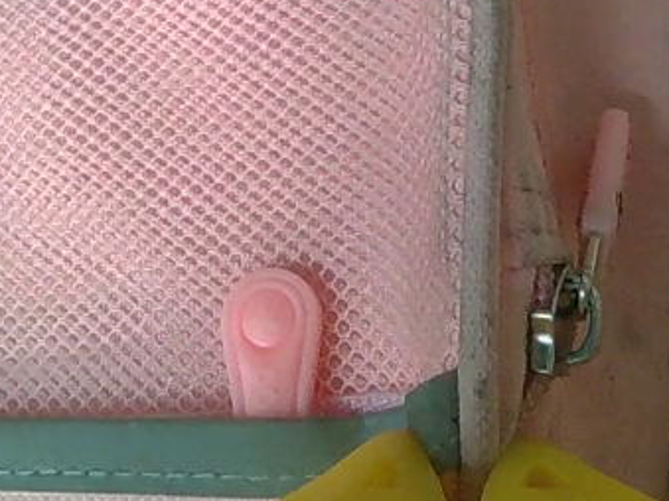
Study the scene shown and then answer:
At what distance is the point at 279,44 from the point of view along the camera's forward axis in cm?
11.1

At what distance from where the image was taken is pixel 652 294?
0.12 metres

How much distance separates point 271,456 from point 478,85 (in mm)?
54

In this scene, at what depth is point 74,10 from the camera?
0.12 metres

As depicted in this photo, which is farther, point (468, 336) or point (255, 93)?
point (255, 93)

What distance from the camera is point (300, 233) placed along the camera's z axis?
4.26 inches

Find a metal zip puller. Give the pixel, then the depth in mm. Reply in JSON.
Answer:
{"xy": [565, 320], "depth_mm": 100}

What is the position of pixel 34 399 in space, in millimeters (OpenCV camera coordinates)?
(-42, 21, 119)

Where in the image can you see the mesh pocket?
(148,73)

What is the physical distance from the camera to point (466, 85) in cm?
9.5

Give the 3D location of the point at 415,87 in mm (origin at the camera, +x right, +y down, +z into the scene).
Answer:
(11, -22, 102)

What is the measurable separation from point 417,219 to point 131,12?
5.5 cm

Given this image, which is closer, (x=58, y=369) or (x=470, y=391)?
(x=470, y=391)

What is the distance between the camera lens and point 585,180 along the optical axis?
0.12 m

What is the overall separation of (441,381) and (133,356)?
0.05 m

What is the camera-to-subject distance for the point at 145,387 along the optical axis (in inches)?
4.48

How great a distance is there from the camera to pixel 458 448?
8.6 cm

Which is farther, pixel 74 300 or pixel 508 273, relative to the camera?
pixel 74 300
